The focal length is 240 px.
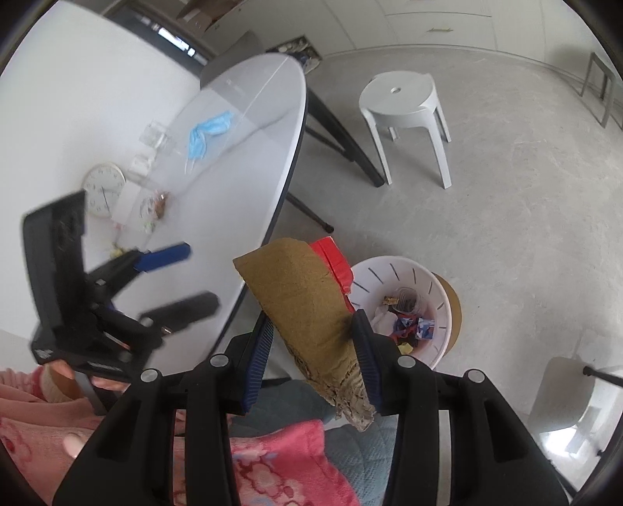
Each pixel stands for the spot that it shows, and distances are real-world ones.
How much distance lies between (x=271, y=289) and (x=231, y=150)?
1.316ft

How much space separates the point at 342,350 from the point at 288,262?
0.05 m

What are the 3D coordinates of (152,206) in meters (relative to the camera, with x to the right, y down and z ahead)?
(-0.414, -0.127, 0.518)

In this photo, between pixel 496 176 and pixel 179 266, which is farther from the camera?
pixel 496 176

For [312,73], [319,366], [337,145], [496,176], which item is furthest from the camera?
[312,73]

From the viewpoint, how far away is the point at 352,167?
3.871 ft

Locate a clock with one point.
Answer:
(103,189)

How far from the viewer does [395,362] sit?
7.4 cm

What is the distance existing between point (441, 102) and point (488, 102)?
0.29 m

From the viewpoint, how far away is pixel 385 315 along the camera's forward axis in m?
0.59

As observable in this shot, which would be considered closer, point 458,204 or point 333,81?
point 458,204

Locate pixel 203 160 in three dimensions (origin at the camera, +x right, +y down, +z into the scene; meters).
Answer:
(-0.247, -0.220, 0.486)

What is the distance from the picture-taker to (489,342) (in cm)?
64.1

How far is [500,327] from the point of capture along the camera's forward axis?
0.63 meters

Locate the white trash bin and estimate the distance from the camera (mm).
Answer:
(435,288), 396 mm

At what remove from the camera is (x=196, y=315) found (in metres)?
0.13

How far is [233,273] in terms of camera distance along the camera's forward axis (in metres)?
0.31

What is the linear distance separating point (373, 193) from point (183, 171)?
0.82 metres

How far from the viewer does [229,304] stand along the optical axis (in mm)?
301

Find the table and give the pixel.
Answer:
(249,116)
